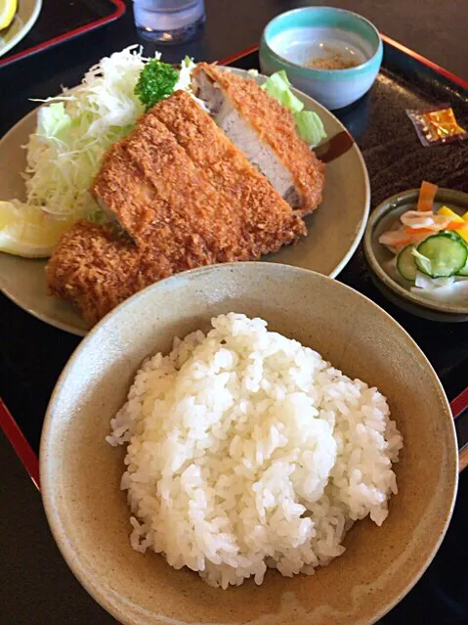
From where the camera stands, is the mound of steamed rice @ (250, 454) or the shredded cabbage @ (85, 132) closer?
the mound of steamed rice
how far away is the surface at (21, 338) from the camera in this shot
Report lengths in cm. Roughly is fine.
about 42 cm
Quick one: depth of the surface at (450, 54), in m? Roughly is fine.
about 0.59 m
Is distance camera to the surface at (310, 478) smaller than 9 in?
no
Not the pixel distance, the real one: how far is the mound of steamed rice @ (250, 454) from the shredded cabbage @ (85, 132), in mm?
about 216 mm
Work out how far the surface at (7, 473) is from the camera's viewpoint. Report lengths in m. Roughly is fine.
about 0.40 m
